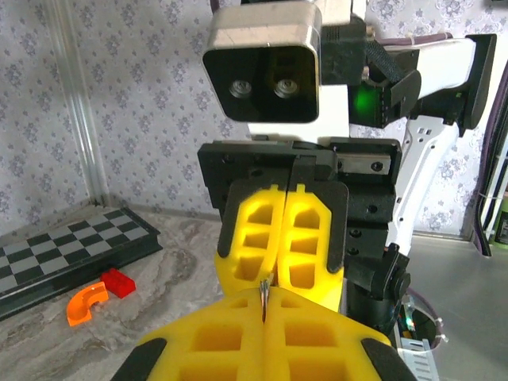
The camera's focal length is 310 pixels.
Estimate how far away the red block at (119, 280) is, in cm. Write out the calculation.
Physical size ≈ 3.4 cm
Edge pixels: (112, 291), (123, 274)
Apparent size = √((123 - 112)² + (291 - 274)²) = 20 px
Depth = focal length × physical size / apparent size = 310 × 3.4 / 20 = 52.7 cm
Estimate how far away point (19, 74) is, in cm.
70.2
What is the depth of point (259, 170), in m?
0.150
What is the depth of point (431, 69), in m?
0.328
